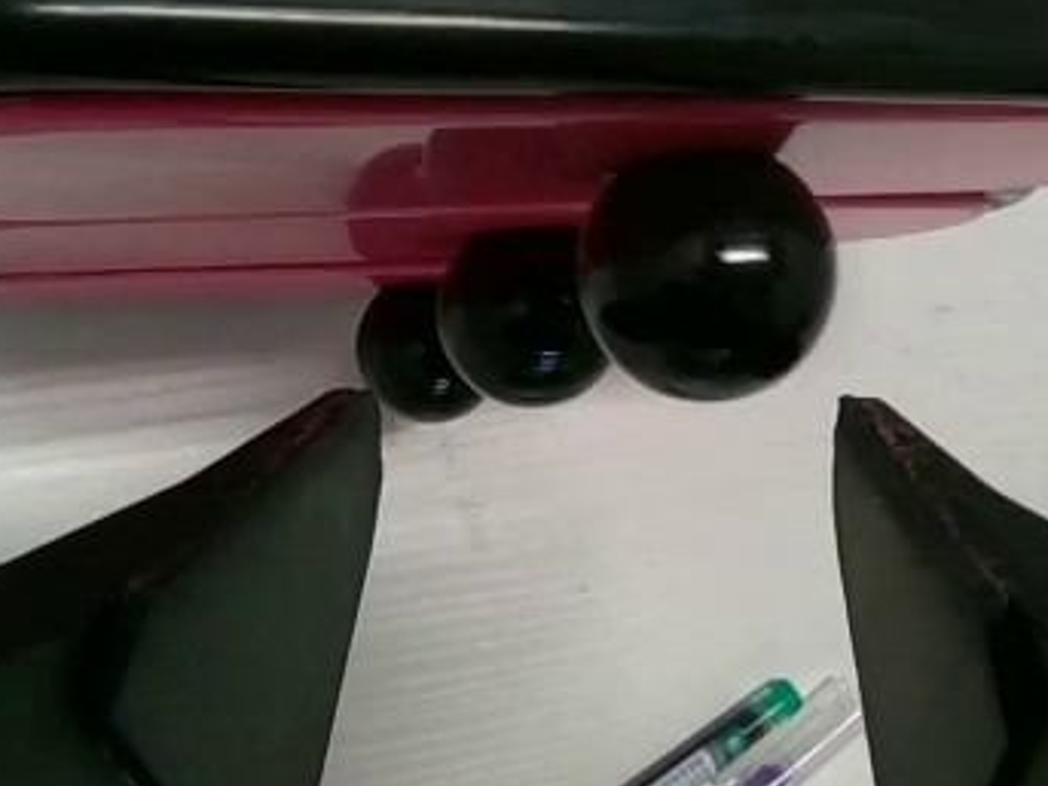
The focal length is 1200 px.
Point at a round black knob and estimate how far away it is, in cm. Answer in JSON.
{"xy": [710, 252], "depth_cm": 12.9}
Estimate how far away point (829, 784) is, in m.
0.314
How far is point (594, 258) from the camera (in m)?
0.137
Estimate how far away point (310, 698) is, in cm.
12.3
